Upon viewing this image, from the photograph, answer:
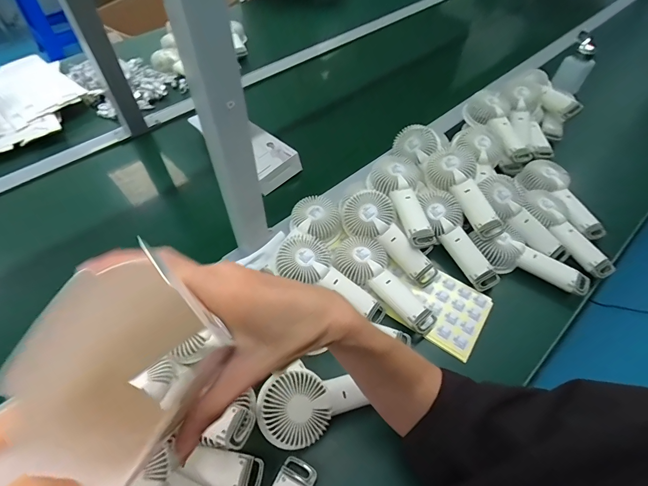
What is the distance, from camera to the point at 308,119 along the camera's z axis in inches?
68.86

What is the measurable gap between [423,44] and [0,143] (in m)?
1.496

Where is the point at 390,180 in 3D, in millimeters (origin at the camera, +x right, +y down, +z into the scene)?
(112, -106, 591)

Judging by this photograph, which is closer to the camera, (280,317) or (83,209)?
(280,317)

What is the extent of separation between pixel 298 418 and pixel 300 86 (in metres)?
1.507

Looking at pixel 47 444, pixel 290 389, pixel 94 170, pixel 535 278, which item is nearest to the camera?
pixel 47 444

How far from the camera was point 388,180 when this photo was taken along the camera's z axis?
0.592 metres

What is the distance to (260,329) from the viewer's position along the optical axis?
8.88 inches

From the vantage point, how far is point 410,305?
0.508 metres

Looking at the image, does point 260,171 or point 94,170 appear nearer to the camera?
point 260,171

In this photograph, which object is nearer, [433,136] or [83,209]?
[433,136]

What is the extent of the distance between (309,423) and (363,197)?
34.9 centimetres

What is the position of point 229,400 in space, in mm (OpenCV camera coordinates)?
(-57, 96, 214)

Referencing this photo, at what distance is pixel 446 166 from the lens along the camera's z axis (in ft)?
1.958

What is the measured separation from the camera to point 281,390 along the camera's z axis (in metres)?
0.416

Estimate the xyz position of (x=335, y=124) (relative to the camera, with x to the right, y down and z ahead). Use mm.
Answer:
(56, -598, 1785)

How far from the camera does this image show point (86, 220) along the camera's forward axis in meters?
1.627

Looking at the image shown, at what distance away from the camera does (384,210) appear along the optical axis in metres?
0.568

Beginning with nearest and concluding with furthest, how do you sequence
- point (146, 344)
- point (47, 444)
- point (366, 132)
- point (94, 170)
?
point (47, 444)
point (146, 344)
point (94, 170)
point (366, 132)

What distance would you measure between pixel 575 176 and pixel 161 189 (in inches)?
72.41

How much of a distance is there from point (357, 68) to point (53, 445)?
173.1 cm

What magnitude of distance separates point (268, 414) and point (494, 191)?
1.585 feet

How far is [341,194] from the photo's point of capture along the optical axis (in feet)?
2.127
